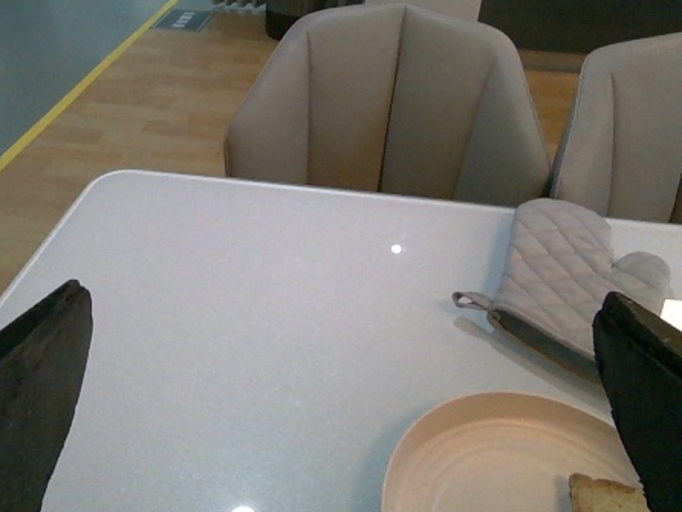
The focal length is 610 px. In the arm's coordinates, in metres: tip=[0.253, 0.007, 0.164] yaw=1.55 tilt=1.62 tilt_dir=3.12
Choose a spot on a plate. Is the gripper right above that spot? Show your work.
Plate: pixel (483, 466)
Where the gripper would land: below the image
Gap right in the image ≈ 0.151 m
Gap up in the image ≈ 0.220 m
Image right, in the arm's axes = (cos(yaw), sin(yaw)) = (cos(1.55), sin(1.55)) = (0.021, 1.000)
Image up, in the arm's axes = (-sin(yaw), cos(yaw)) = (-1.000, 0.021)
Move = gap right · image right + gap up · image up = 0.151 · (0.021, 1.000) + 0.220 · (-1.000, 0.021) = (-0.217, 0.156) m
Goal = tip + move = (0.253, 0.007) + (-0.217, 0.156) = (0.036, 0.163) m
Distance to move = √((-0.217)² + 0.156²) = 0.267 m
Lined up (within 0.02 m)? 0.267 ≥ 0.02, so no
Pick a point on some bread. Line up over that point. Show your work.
Bread: pixel (609, 506)
Where the gripper would land: below the image
Gap right in the image ≈ 0.223 m
Gap up in the image ≈ 0.181 m
Image right, in the arm's axes = (cos(yaw), sin(yaw)) = (cos(1.55), sin(1.55)) = (0.021, 1.000)
Image up, in the arm's axes = (-sin(yaw), cos(yaw)) = (-1.000, 0.021)
Move = gap right · image right + gap up · image up = 0.223 · (0.021, 1.000) + 0.181 · (-1.000, 0.021) = (-0.176, 0.227) m
Goal = tip + move = (0.253, 0.007) + (-0.176, 0.227) = (0.077, 0.234) m
Distance to move = √((-0.176)² + 0.227²) = 0.287 m
Lined up before the move (within 0.02 m)? 0.287 ≥ 0.02, so no
